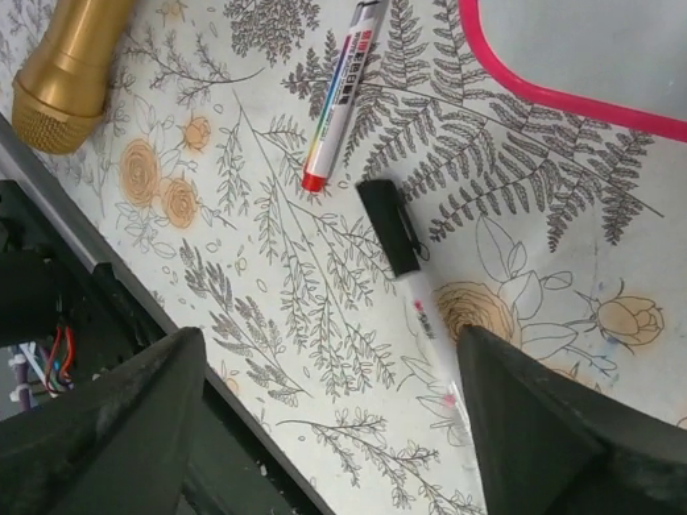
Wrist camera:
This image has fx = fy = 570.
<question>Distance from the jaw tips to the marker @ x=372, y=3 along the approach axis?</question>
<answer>Around 5.4 in.</answer>
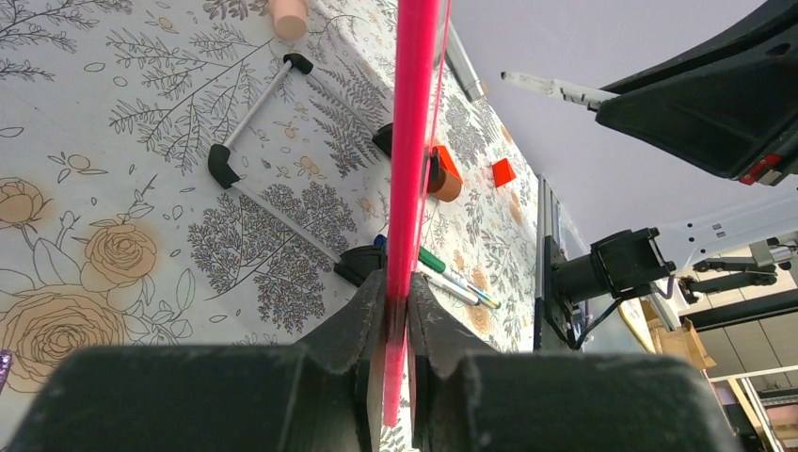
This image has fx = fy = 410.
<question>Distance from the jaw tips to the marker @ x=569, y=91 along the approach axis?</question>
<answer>Around 4.9 in.</answer>
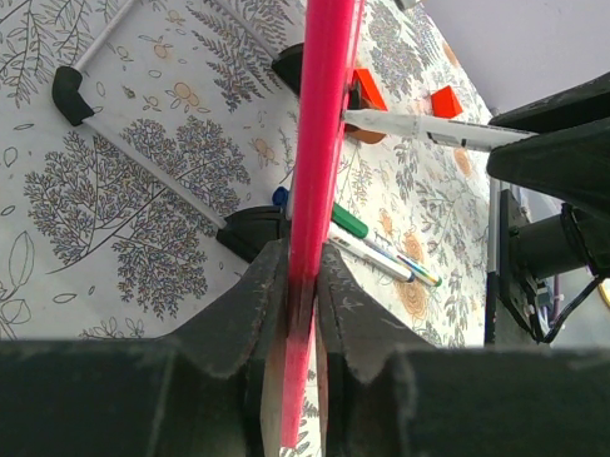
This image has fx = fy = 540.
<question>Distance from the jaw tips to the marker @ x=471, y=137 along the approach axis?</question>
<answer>Around 2.3 in.</answer>
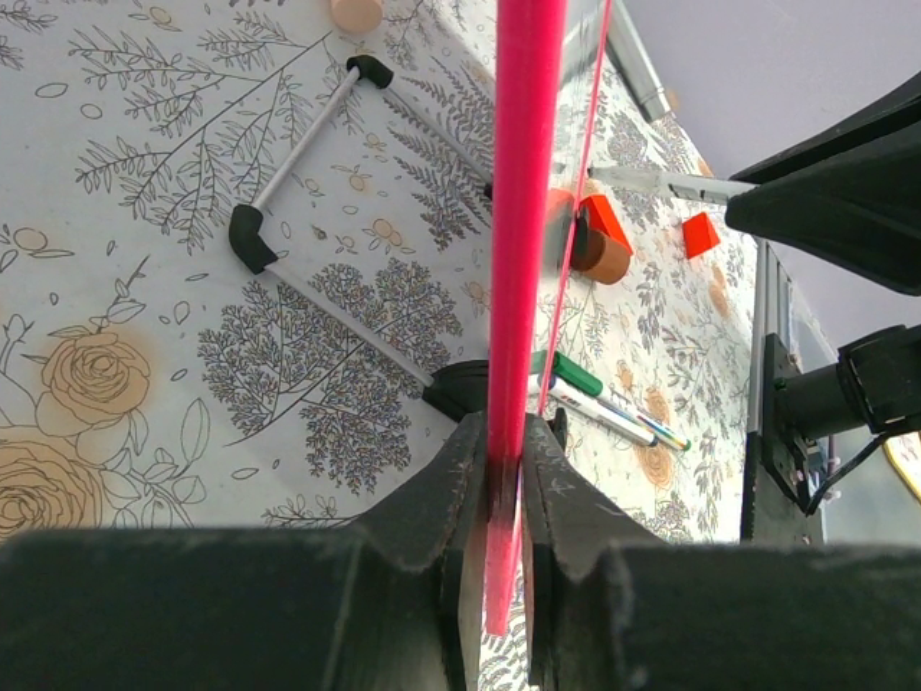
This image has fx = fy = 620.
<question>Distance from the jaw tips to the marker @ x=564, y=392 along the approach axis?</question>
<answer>Around 4.6 in.</answer>
